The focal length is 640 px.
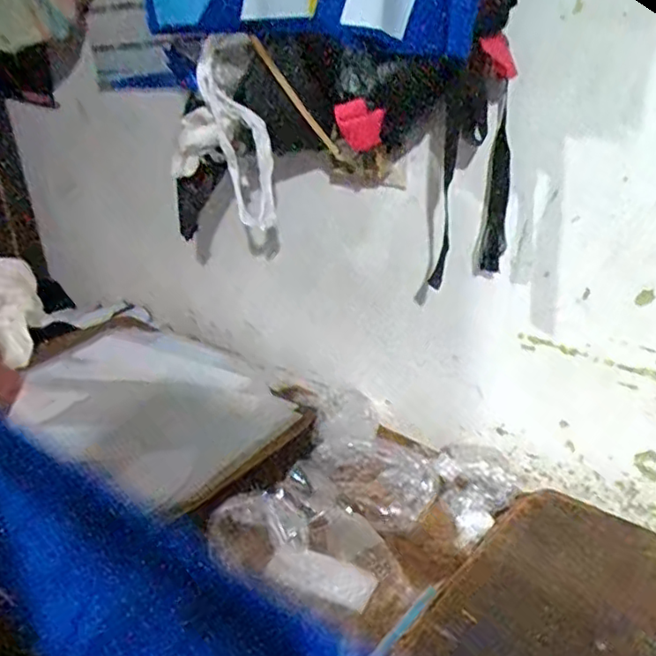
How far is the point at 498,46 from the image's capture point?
2.395ft

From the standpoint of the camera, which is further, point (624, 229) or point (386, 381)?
point (386, 381)

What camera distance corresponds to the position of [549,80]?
0.76 meters

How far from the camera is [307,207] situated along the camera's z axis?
3.395 ft

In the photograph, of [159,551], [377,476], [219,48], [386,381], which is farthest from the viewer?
[386,381]

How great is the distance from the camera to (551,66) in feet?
2.46

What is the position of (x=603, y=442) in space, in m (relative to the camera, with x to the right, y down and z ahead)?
(0.393, 0.163, 0.912)

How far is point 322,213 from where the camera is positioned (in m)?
1.03

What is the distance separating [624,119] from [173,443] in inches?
30.48

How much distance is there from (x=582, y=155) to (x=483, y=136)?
12.1cm

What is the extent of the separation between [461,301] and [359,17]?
447 mm

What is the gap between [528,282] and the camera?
884mm

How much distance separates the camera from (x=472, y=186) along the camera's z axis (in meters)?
0.85

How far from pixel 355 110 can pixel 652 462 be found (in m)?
0.62

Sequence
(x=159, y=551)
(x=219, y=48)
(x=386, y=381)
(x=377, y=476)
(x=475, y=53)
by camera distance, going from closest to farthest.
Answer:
(x=159, y=551), (x=475, y=53), (x=219, y=48), (x=377, y=476), (x=386, y=381)

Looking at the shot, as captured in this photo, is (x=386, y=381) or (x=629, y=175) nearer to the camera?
(x=629, y=175)

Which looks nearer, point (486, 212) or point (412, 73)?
point (412, 73)

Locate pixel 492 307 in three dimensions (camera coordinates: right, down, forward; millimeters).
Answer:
(240, -30, 932)

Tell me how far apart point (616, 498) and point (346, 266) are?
0.55m

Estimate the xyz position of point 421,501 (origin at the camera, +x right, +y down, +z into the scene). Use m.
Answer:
(0.138, 0.258, 0.950)

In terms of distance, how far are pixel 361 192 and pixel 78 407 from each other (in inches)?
22.65

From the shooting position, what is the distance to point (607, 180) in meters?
0.77

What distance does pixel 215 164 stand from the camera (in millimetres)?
927
